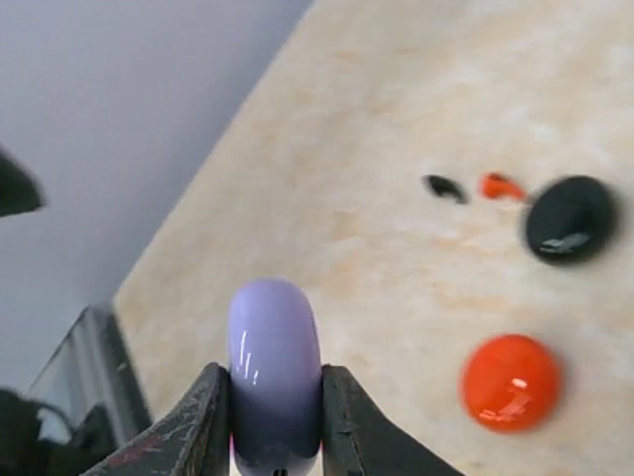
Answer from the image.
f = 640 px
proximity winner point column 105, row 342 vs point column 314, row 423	Point column 314, row 423.
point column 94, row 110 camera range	746 millimeters.
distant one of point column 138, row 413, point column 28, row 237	Point column 28, row 237.
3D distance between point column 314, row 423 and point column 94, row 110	693 millimeters.
